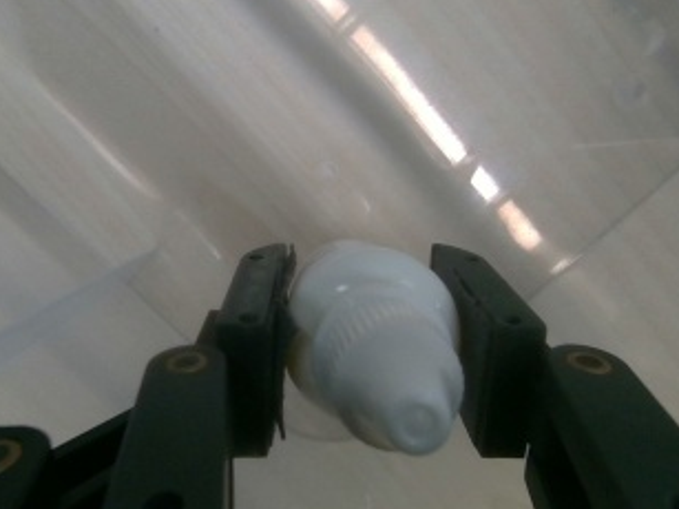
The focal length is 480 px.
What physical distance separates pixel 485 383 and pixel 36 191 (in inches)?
5.23

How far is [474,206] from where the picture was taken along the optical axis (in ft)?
0.483

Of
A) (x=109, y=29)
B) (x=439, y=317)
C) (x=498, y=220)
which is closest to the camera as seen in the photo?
(x=439, y=317)

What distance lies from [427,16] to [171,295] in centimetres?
11.1

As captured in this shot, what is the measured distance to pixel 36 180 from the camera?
0.136 m

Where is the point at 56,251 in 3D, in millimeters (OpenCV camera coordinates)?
(-86, -1, 141)

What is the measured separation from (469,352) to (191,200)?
3.68 inches

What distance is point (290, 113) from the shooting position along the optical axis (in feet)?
0.449

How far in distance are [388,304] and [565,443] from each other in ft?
0.098

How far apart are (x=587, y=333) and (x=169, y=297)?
13.5 centimetres

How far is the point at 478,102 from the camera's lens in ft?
0.460

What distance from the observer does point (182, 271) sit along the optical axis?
0.145 metres

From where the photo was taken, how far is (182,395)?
0.062 meters

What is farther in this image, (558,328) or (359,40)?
(558,328)

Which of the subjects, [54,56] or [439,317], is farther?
[54,56]

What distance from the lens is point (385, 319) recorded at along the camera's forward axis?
73mm

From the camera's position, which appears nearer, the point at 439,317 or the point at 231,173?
the point at 439,317

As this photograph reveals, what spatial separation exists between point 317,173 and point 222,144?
0.094ft

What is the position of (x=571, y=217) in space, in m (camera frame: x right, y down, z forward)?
(0.071, -0.011, 0.151)

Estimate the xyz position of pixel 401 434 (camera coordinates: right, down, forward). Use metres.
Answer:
(0.008, 0.024, 0.064)

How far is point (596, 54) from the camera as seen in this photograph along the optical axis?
139 mm

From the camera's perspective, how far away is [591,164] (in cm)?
14.7

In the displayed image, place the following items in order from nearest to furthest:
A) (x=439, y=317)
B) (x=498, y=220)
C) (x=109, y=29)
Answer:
(x=439, y=317)
(x=109, y=29)
(x=498, y=220)
